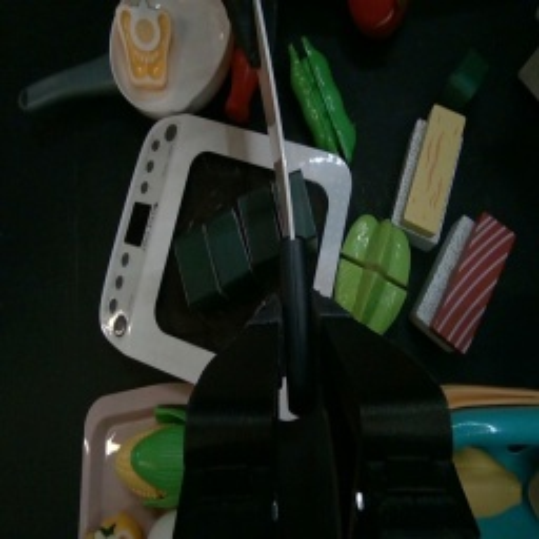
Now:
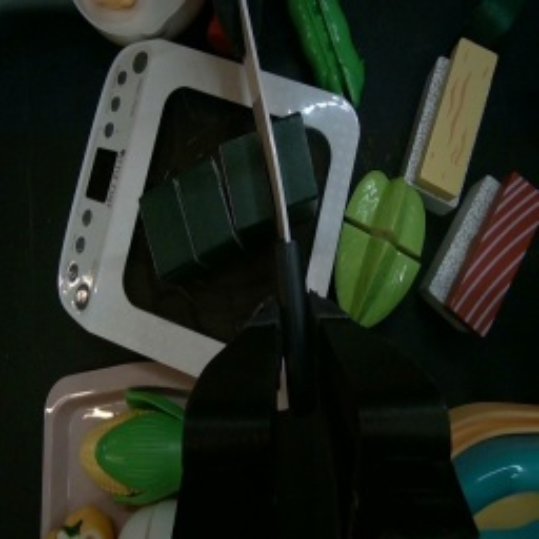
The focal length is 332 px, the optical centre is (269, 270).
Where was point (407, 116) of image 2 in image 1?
[394, 168]
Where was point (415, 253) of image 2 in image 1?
[402, 283]
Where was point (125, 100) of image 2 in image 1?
[158, 163]
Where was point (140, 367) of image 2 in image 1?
[168, 387]
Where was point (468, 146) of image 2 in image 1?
[444, 191]
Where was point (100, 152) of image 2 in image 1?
[136, 206]
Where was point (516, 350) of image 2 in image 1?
[499, 368]
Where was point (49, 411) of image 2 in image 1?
[88, 426]
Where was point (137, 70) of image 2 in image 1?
[168, 139]
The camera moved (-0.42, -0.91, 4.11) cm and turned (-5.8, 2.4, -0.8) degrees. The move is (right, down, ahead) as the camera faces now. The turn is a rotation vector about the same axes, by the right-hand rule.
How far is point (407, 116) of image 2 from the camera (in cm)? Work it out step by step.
In image 1: (394, 168)
Lens distortion: small, but non-square pixels can throw off triangulation
Depth ~ 25.2 cm
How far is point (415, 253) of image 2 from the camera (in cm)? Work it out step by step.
In image 1: (402, 283)
Lens distortion: small
Corrected for the turn = (402, 283) rotated by (5.8, -2.4, 0.8) degrees = (386, 251)
Parallax in x = 386 - 415 = -29 px
Pixels from centre = 386 - 269 = 117 px
Depth = (focal length * move right - pixels from centre * move ahead) / parallax = (332 * (-0.42) - 117 * 4.11) / (-29) = (-139.44 - 480.87) / (-29) = -620.31 / (-29) = 21.4 cm
